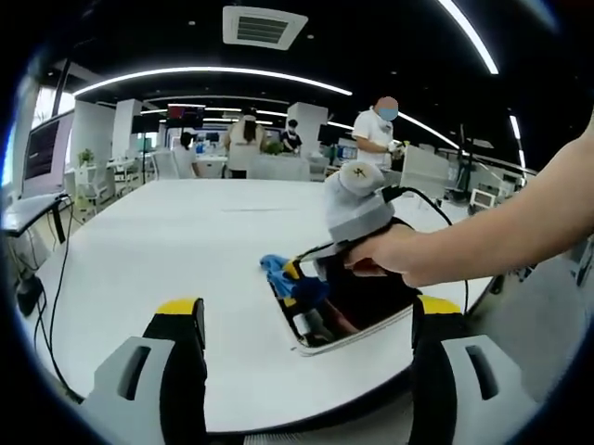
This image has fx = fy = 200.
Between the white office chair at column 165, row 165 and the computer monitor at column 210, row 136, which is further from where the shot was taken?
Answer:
computer monitor
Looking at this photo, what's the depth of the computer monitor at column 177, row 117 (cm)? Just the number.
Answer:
223.5
